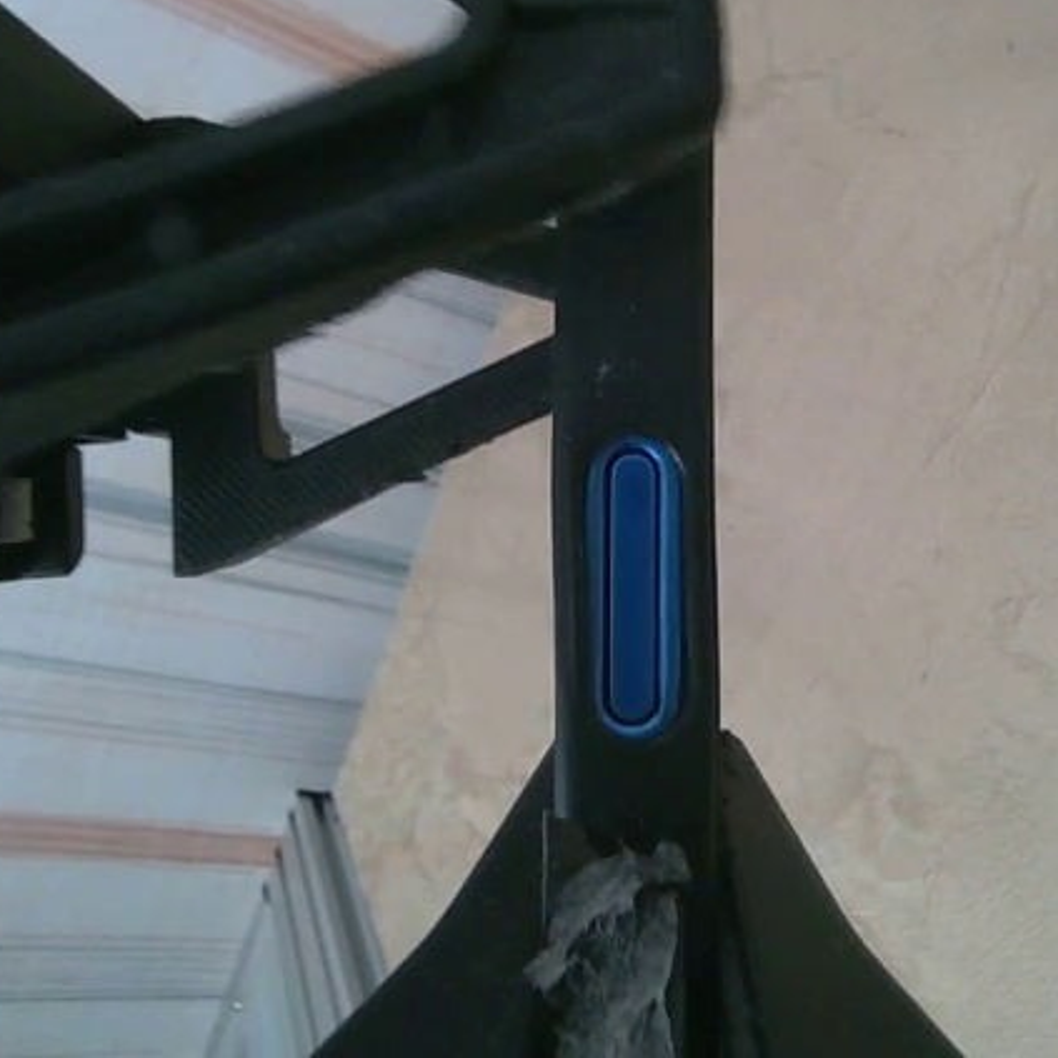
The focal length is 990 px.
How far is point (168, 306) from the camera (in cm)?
5.7
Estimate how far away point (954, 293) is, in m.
0.28
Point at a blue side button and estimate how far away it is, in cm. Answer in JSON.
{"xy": [634, 483], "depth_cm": 7.4}
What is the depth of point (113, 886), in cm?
65.6
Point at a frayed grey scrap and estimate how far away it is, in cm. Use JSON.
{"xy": [601, 971], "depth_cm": 6.5}
